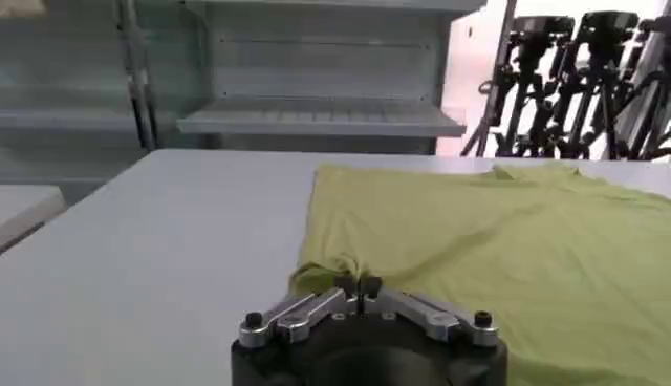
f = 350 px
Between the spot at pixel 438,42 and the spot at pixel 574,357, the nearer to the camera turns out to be the spot at pixel 574,357.
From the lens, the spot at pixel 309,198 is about 46 cm away.
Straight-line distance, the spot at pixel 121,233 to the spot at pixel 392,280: 29 cm.
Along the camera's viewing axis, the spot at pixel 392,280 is 30 cm out.
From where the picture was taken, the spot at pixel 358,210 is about 43 cm away.
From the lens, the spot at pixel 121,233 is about 37 cm away.
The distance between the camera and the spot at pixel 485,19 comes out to 137 cm.
